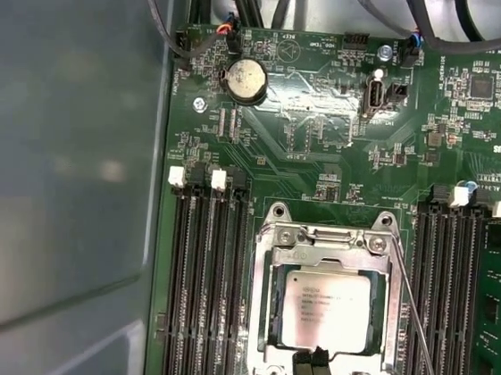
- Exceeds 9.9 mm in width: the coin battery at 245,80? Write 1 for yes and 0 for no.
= 1
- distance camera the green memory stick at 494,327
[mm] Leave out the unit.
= 162
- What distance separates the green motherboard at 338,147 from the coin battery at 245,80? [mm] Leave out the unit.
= 59
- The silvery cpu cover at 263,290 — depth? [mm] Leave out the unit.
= 182
